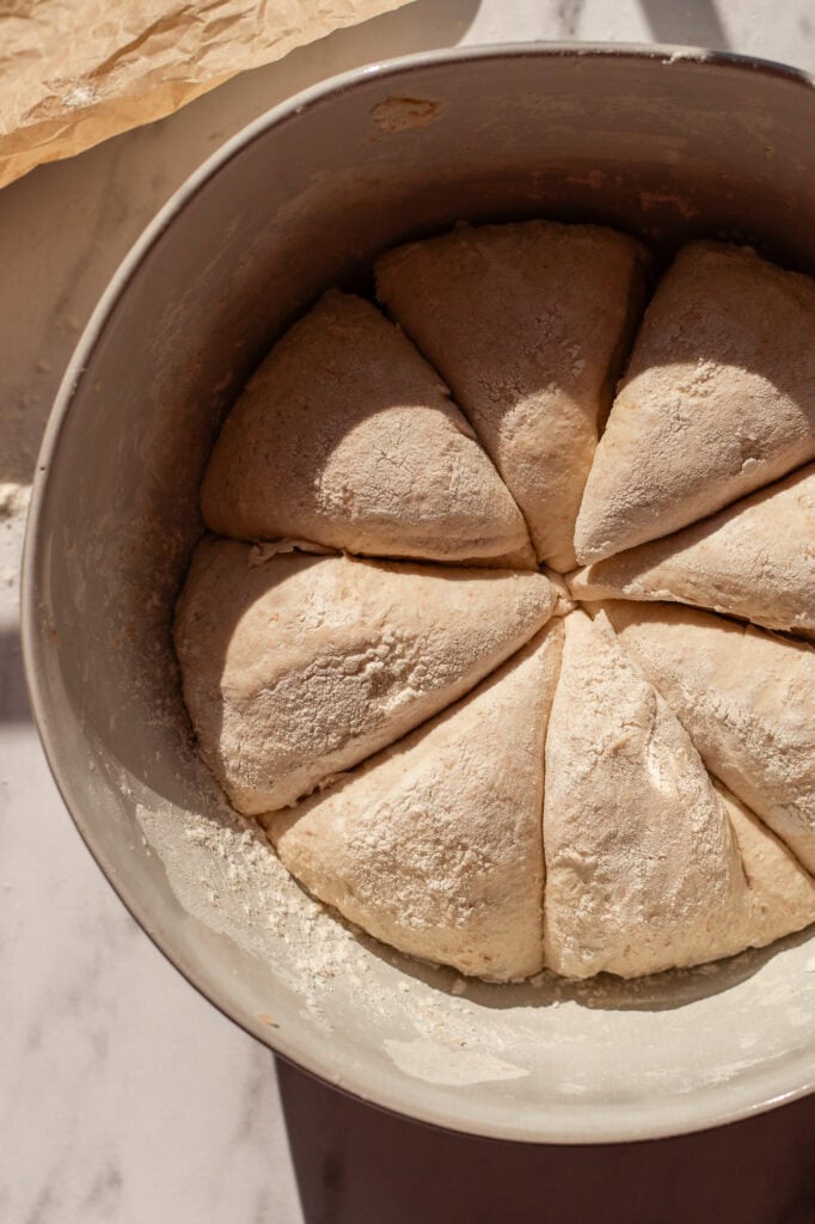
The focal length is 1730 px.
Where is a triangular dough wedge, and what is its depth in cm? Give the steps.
Location: (332, 656)
Edge pixels: (185, 697), (552, 598)
Size in the image = sqrt((552 - 185)**2 + (697 - 598)**2) = 380 px
True size ~ 9.0 cm
Depth = focal length * true size / size in the image = 1730 * 9.0 / 380 = 41.0 cm
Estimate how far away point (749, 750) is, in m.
0.402
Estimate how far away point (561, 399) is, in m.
0.414
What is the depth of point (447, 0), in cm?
44.5
